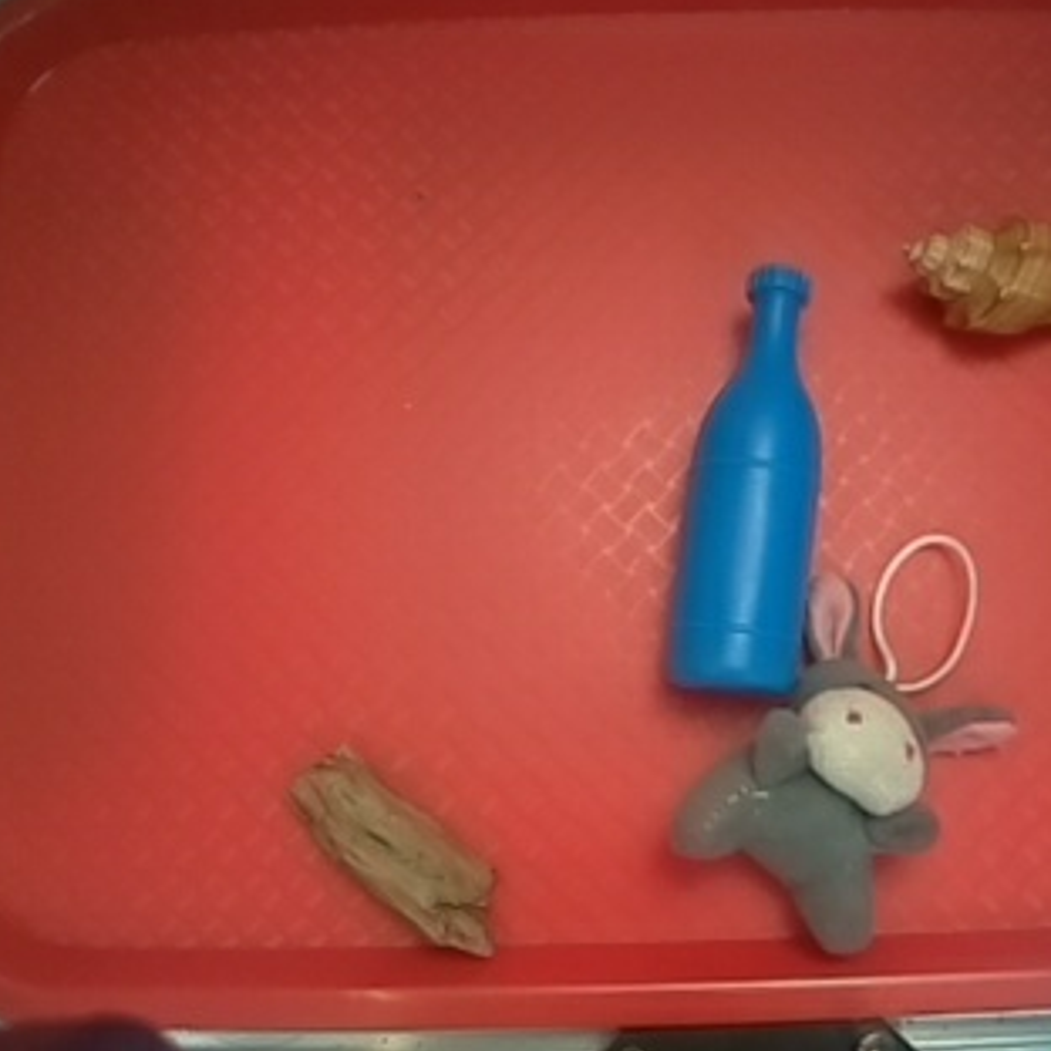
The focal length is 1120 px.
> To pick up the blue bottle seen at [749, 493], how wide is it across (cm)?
About 3.1 centimetres.
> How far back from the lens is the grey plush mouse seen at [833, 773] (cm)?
Close to 25.2 centimetres.
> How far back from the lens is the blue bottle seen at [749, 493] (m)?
Maybe 0.268 metres.
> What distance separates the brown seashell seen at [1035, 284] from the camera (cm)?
I'd say 27.9 centimetres.
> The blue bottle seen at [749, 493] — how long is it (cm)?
I'd say 10.9 centimetres.
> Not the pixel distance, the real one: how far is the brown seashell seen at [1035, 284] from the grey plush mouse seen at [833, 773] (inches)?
~5.3 inches
